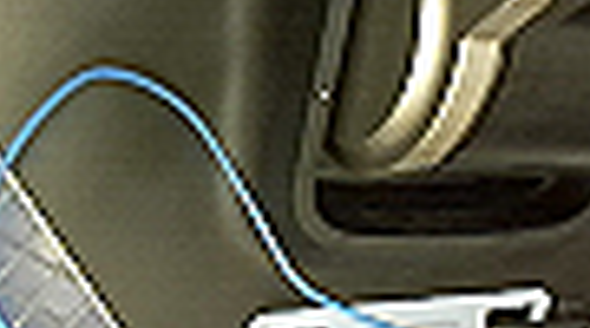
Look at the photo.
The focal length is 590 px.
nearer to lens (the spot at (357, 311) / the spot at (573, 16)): The spot at (573, 16)
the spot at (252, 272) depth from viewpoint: 320 mm
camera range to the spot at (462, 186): 384 mm
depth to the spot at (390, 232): 323 mm
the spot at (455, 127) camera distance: 241 mm
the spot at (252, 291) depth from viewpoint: 324 mm
